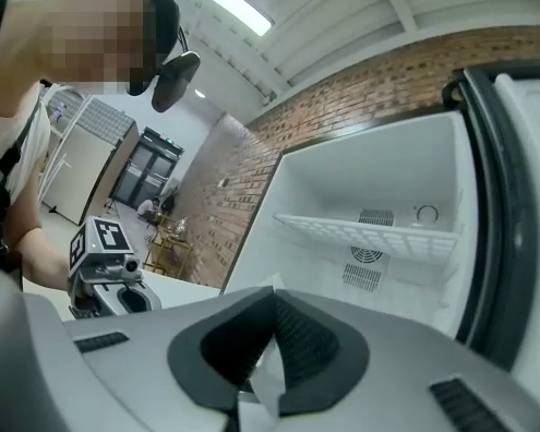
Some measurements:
Q: Give the 3D distance separating pixel (392, 110) and pixel (207, 56). (in mm) Reply in plain English.
A: Pixel (392, 110) and pixel (207, 56) are 2284mm apart.
Q: What's the distance to pixel (410, 219) from the camera position? (in mm) Reply in plain English.
A: Pixel (410, 219) is at a depth of 284mm.
Q: In terms of distance to the camera, which is greater: pixel (387, 283) or pixel (204, 63)? Reply in plain English.
A: In terms of distance to the camera, between pixel (387, 283) and pixel (204, 63) the larger belongs to pixel (204, 63).
Q: What distance is there between pixel (195, 79) and pixel (410, 219)? (in mm) Reply in plain English.
A: Measured point to point, pixel (195, 79) and pixel (410, 219) are 2542mm apart.
Q: Figure out whether pixel (195, 79) or pixel (392, 110) is nearer the camera. Reply in plain English.
A: Checking pixel (392, 110) against pixel (195, 79), the one with less depth is pixel (392, 110).
Q: distance from camera to pixel (297, 114)? (in mm) Reply in plain English.
A: Along the camera's viewing axis, pixel (297, 114) is 1183mm out.
